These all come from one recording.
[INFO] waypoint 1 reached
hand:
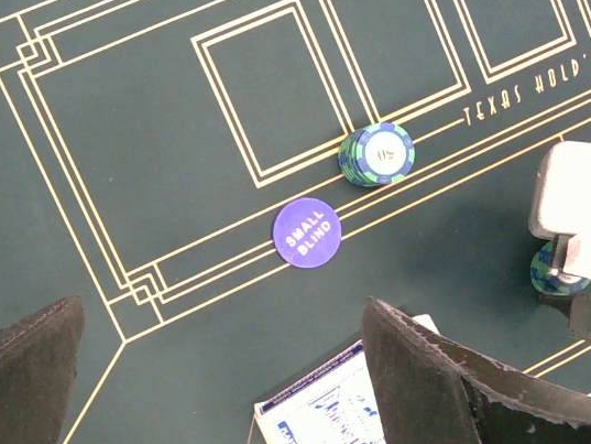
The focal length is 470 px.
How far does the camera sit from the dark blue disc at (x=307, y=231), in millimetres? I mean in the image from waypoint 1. 322mm
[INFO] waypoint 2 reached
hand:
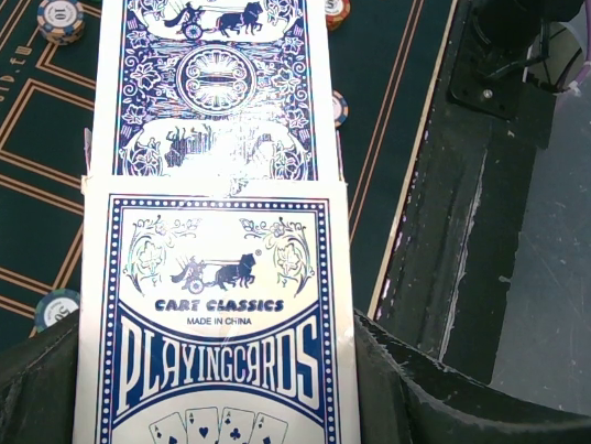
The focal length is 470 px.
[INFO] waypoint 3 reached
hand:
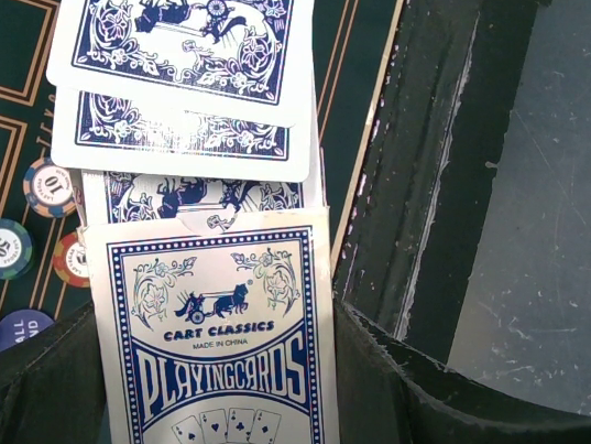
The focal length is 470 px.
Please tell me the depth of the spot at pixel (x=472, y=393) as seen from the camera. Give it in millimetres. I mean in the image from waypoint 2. 80mm
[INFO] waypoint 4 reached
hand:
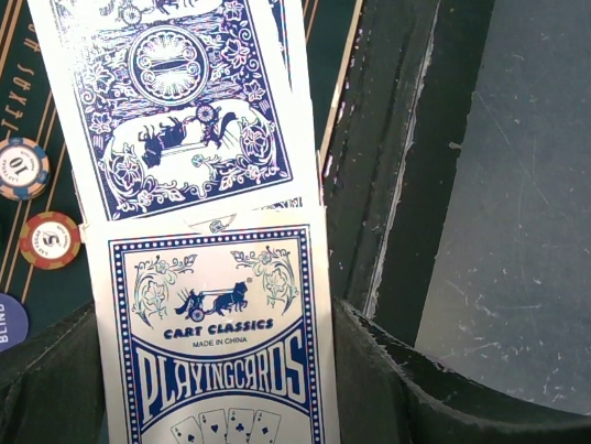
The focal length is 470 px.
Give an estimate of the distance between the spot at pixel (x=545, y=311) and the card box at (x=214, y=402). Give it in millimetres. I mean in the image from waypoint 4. 396mm
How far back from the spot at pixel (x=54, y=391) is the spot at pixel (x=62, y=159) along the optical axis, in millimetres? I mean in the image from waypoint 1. 172mm
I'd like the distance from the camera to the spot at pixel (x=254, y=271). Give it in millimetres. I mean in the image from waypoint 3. 126mm
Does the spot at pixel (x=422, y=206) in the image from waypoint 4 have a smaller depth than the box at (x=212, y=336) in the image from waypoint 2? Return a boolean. false
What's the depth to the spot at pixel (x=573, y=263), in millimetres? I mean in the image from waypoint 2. 470mm
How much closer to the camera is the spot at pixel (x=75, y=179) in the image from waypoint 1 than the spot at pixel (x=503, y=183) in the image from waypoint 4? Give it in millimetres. 139mm
